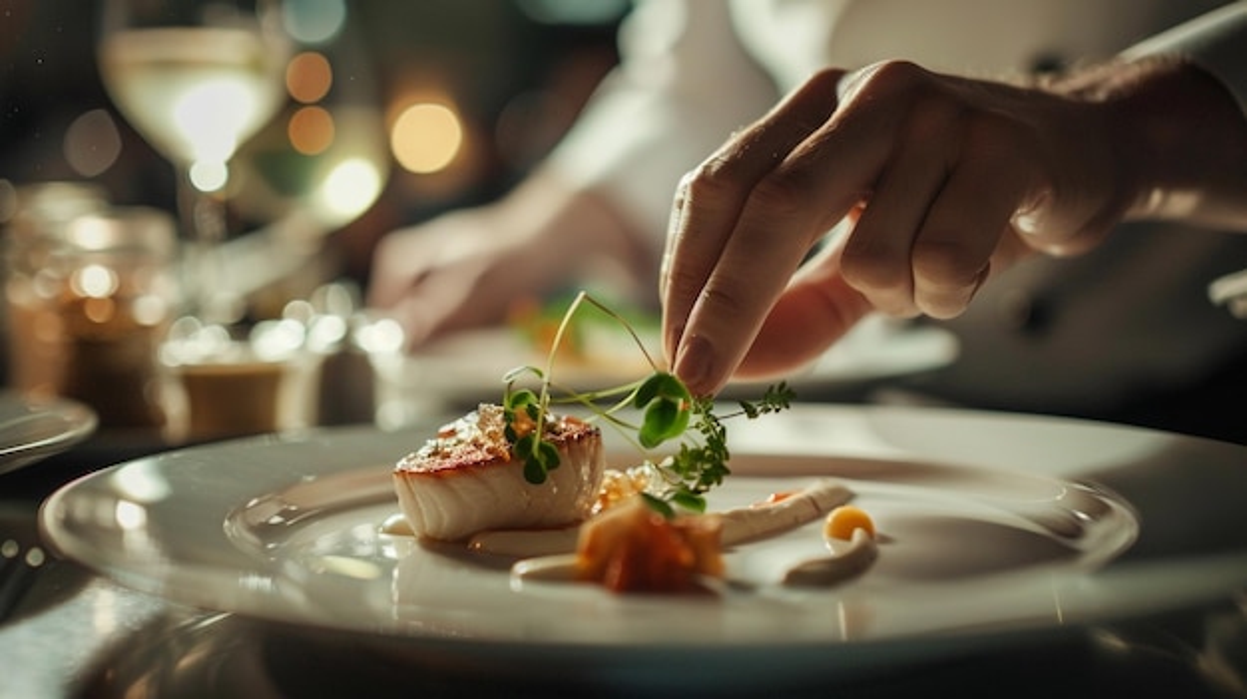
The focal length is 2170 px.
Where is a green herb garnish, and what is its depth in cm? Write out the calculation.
Position in the image: (646, 435)
Edges: (502, 395), (787, 407)
Size in pixels = √((787 − 502)² + (407 − 395)²) = 285 px
Real size ≈ 7.0 cm
Distance = focal length × real size / size in pixels = 2170 × 7.0 / 285 = 53.3 cm
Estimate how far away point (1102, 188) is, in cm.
59.0
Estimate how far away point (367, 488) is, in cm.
59.7
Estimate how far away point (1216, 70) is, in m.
0.676
